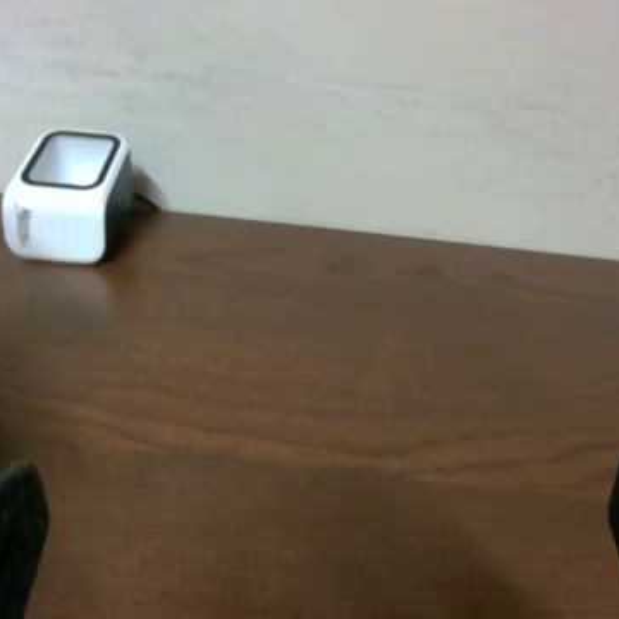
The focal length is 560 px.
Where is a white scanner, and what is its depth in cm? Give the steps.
Pixel: (66, 193)
Edges: (5, 190), (130, 202)
Span in the image = √((130 − 5)² + (202 − 190)²) = 126 px
Real span ≈ 10.4 cm
Depth = focal length × real span ÷ span in the image = 560 × 10.4 ÷ 126 = 46.2 cm
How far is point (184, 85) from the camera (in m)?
0.539
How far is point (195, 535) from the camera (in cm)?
26.8
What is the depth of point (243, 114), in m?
0.549
